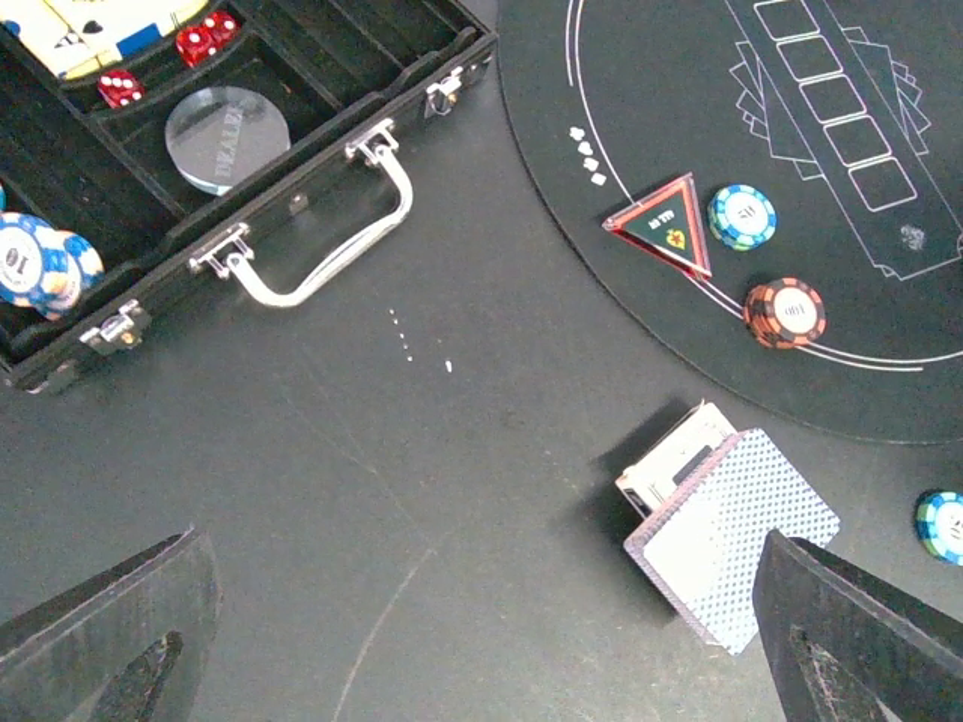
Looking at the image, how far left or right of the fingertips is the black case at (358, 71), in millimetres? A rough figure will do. Left by 75 millimeters
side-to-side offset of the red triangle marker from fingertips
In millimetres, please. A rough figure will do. Right by 100 millimeters
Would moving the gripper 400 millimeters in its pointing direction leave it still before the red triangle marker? No
